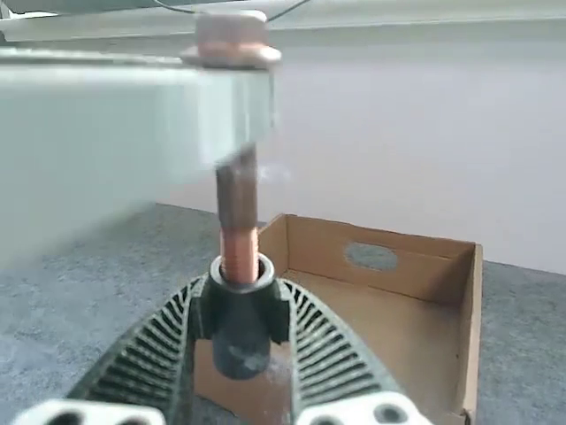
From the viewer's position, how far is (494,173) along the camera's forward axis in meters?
0.410

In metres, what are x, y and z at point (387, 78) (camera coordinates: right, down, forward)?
(0.117, -0.136, 0.426)

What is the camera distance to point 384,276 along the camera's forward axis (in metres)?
0.387

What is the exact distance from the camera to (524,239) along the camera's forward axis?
0.418 meters

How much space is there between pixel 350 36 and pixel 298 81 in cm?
7.7

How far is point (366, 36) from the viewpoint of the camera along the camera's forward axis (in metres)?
0.420

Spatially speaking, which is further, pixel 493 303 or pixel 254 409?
pixel 493 303

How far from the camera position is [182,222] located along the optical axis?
0.573 meters

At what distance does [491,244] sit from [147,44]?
0.499m

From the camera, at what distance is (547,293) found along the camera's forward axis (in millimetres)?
383

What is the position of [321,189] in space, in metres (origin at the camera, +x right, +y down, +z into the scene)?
(0.057, -0.023, 0.508)

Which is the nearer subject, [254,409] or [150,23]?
[254,409]

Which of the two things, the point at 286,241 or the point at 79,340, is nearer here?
the point at 79,340

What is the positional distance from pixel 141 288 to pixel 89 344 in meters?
0.086

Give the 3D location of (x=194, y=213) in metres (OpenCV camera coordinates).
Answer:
(-0.124, 0.010, 0.602)

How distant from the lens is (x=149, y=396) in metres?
0.080

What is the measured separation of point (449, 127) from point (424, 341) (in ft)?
0.714

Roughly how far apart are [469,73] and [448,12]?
6.0 cm

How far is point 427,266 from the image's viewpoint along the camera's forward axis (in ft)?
1.191

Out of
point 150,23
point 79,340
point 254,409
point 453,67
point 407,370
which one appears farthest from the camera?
point 150,23

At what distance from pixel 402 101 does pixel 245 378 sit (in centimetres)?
37.5

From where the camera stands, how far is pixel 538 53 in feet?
1.176

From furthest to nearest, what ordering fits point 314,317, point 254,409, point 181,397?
point 254,409
point 314,317
point 181,397
